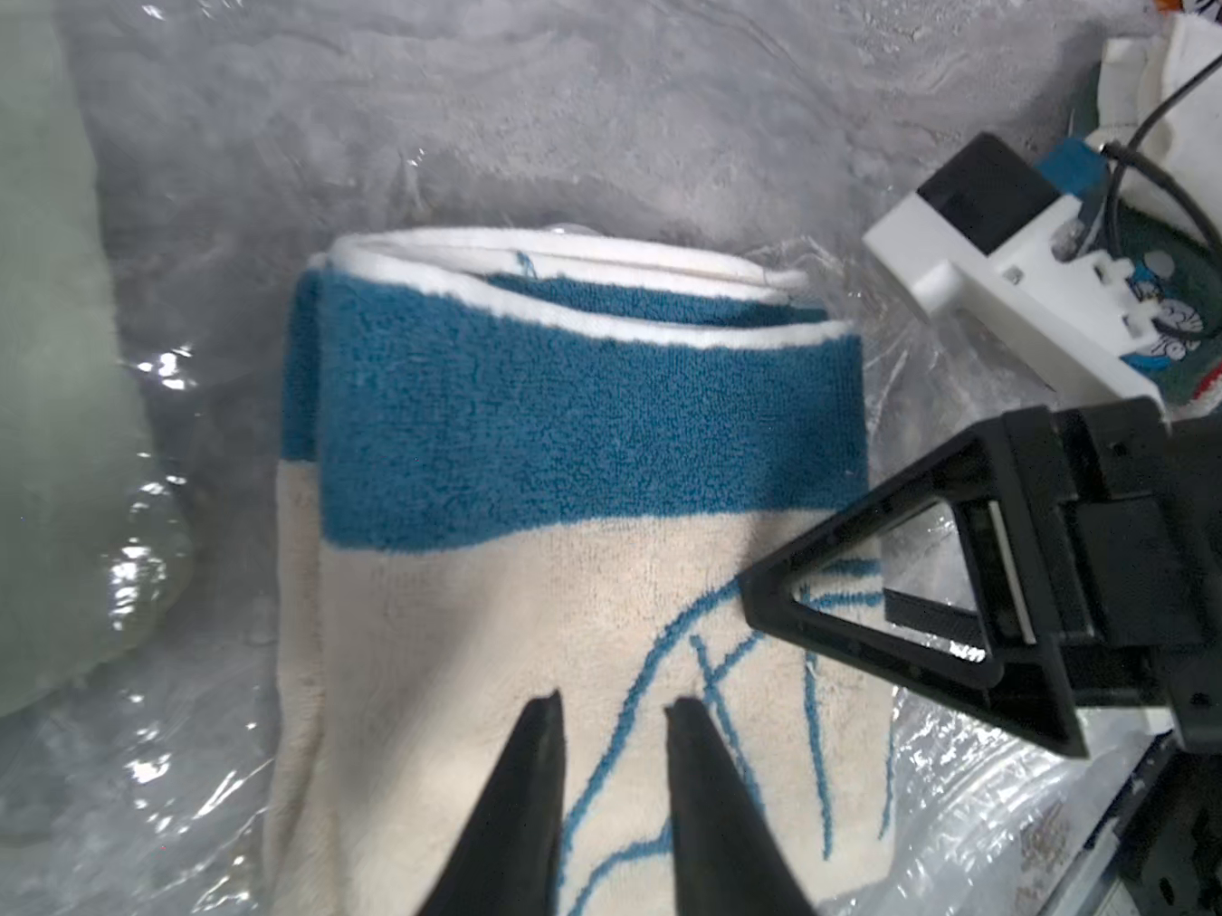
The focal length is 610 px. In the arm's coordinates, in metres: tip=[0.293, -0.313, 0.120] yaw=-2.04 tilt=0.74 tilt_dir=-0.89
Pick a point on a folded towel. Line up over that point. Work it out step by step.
Folded towel: pixel (513, 555)
Going straight down, the gripper lands at: (528, 657)
Gap right in the image ≈ -0.005 m
Gap up in the image ≈ 0.025 m
Image right, in the arm's axes = (cos(yaw), sin(yaw)) = (cos(-2.04), sin(-2.04)) = (-0.452, -0.892)
Image up, in the arm's axes = (-sin(yaw), cos(yaw)) = (0.892, -0.452)
Move = gap right × image right + gap up × image up = -0.005 × (-0.452, -0.892) + 0.025 × (0.892, -0.452) = (0.025, -0.007) m
Target = tip + move = (0.293, -0.313) + (0.025, -0.007) = (0.318, -0.320) m
Length of the move = √(0.025² + (-0.007)²) = 0.026 m
Lined up to begin with (within 0.02 m)? 0.026 ≥ 0.02, so no
